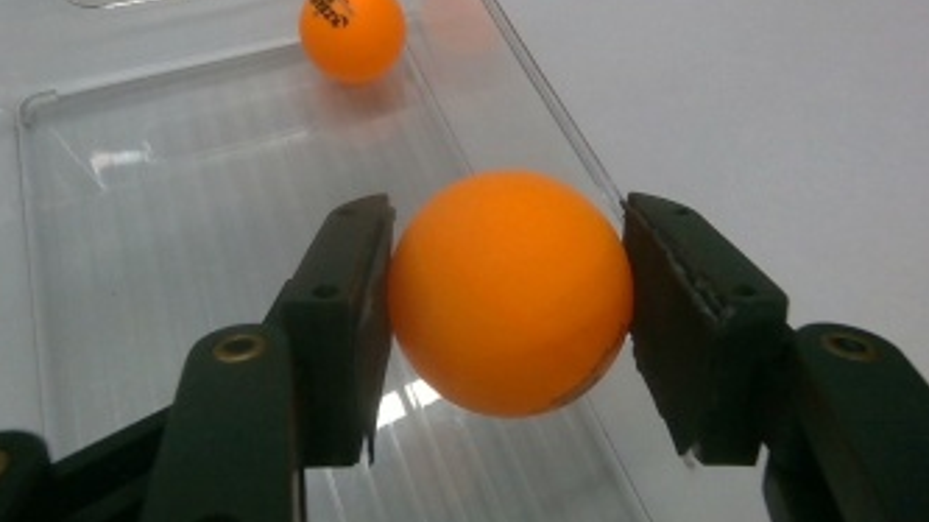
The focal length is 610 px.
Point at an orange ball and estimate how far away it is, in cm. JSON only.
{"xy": [509, 291], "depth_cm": 8.4}
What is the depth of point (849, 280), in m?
0.23
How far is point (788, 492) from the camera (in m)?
0.07
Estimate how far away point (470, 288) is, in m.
0.09
